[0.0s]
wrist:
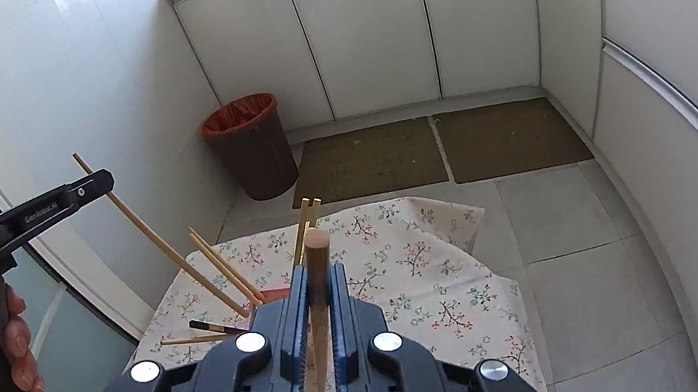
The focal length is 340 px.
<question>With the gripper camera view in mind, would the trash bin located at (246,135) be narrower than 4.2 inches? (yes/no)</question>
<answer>No.</answer>
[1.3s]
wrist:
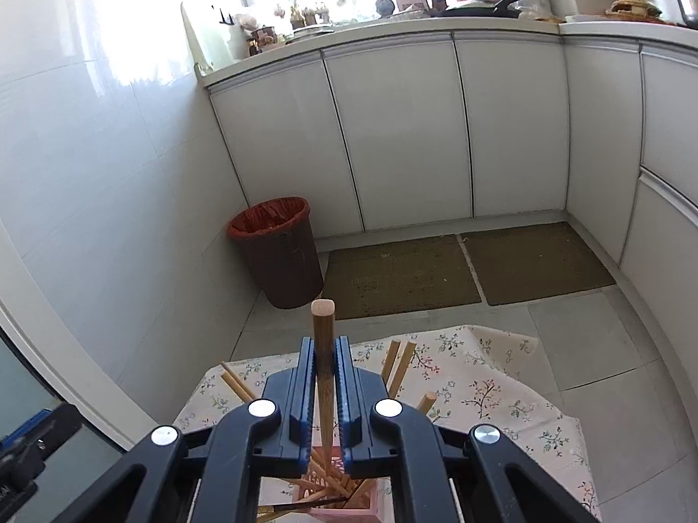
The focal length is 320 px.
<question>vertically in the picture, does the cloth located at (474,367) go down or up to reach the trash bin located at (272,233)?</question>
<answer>Up.</answer>
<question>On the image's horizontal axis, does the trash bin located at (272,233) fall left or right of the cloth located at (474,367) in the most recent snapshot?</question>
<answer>Left.</answer>
